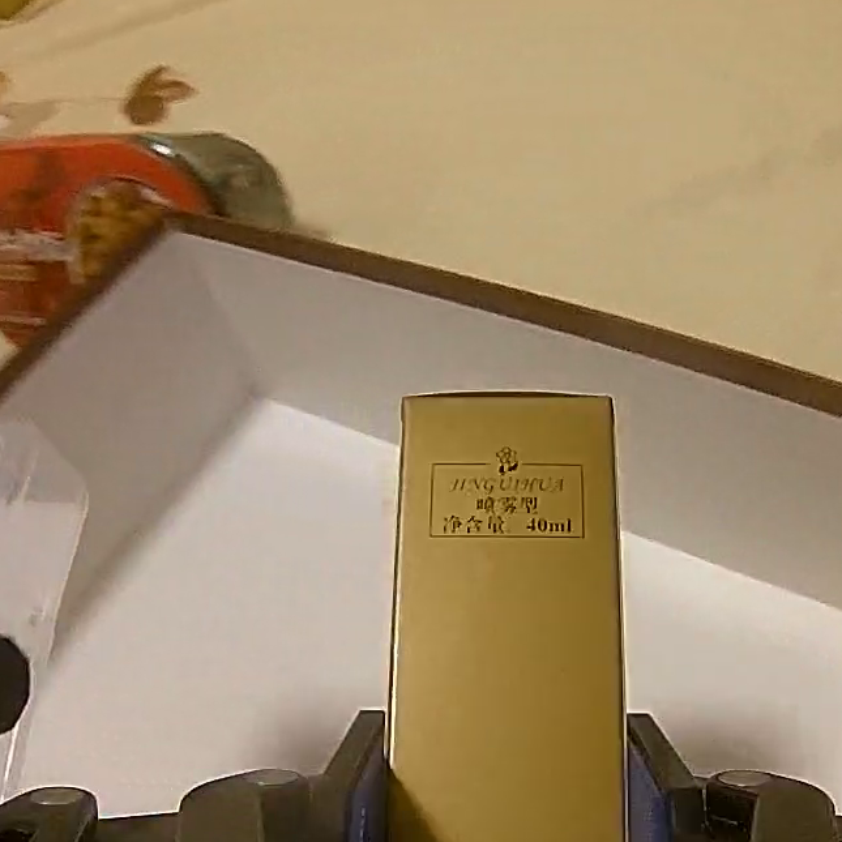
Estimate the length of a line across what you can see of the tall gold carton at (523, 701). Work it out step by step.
Real size ≈ 3.1 cm
Edges: (389, 701), (624, 701)
Size in pixels = 624 - 389 = 235 px
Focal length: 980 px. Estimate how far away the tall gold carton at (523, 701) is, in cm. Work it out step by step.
Depth = focal length · real size / size in pixels = 980 · 3.1 / 235 = 12.9 cm
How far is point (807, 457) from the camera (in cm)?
28.9
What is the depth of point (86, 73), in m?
0.759
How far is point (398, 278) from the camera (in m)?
0.331
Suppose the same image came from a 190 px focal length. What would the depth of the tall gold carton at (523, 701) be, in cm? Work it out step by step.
Depth = focal length · real size / size in pixels = 190 · 3.1 / 235 = 2.5 cm
